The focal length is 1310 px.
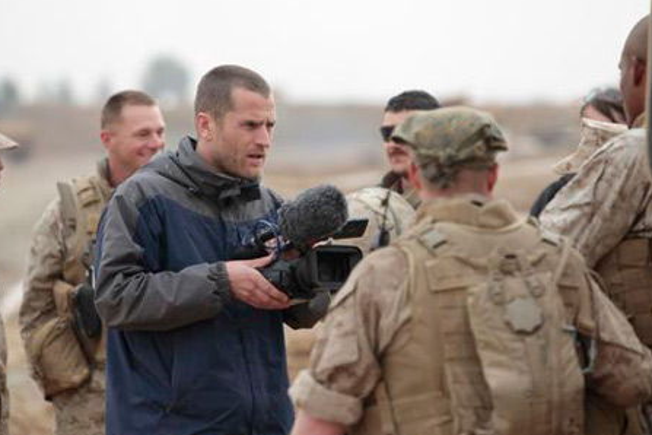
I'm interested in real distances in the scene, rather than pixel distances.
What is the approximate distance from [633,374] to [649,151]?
641 millimetres

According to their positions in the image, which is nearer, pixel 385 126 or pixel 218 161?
pixel 218 161

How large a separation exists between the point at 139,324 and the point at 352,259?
0.79 m

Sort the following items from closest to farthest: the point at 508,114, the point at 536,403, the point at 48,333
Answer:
1. the point at 536,403
2. the point at 48,333
3. the point at 508,114

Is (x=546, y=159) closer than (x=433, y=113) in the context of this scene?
No

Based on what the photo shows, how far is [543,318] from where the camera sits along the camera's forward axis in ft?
11.6

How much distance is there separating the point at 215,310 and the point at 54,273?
6.99 feet

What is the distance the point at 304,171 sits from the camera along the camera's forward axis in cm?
4271

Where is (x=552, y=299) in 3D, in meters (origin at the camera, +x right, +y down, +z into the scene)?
(0.62, 0.22, 3.58)

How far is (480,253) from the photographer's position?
11.9ft

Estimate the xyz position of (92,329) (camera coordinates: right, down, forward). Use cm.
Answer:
(-114, 54, 635)

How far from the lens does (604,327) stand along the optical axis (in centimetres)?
377

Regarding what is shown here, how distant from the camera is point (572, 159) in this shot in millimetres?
5508

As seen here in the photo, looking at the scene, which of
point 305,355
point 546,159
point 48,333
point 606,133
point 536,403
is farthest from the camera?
point 546,159

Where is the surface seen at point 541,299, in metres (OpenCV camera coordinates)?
(0.58, 0.22, 3.56)

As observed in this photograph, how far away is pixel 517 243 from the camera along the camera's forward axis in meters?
3.66

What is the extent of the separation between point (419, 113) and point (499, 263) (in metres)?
0.52

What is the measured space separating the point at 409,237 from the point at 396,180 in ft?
7.23

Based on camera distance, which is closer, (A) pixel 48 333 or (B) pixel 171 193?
(B) pixel 171 193

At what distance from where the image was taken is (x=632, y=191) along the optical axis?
14.1ft

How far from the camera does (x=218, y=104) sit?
499cm

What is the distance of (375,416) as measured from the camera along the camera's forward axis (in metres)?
3.66

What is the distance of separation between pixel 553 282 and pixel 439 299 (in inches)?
12.8
